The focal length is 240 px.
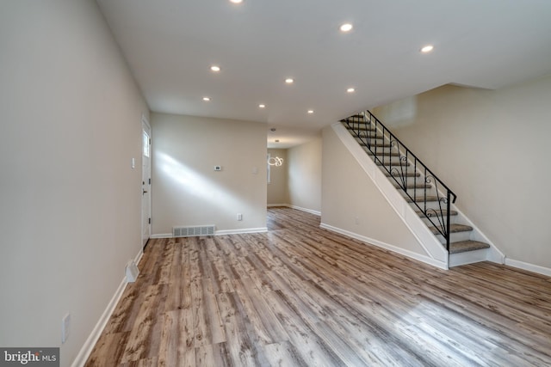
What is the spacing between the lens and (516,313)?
7.38ft

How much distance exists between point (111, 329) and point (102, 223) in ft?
2.83

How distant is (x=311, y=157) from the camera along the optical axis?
28.2 feet

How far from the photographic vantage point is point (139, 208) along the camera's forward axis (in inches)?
142

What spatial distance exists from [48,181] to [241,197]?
426 cm

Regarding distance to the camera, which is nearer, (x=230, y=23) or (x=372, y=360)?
(x=372, y=360)

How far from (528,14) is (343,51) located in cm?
143

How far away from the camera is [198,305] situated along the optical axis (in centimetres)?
235

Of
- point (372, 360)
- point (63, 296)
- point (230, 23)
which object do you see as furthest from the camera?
point (230, 23)

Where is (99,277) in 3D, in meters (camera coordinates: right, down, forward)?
(-1.41, 0.75, 1.95)

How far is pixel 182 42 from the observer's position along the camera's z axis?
2.39 meters

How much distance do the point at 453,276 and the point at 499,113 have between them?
2.47 m

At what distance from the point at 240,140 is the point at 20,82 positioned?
176 inches

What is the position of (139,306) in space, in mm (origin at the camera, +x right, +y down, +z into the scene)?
(-1309, 1181, 2326)

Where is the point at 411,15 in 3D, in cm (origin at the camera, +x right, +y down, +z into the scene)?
(110, -136, 197)

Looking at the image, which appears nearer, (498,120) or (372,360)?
(372,360)

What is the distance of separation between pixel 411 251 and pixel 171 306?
11.4 feet

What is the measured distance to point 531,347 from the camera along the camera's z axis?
5.88ft

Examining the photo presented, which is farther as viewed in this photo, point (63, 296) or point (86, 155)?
point (86, 155)

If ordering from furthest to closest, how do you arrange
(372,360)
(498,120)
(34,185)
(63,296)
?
(498,120)
(372,360)
(63,296)
(34,185)

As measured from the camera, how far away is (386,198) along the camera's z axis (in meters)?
4.28

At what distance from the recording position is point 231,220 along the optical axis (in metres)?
5.39

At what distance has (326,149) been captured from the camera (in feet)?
19.8
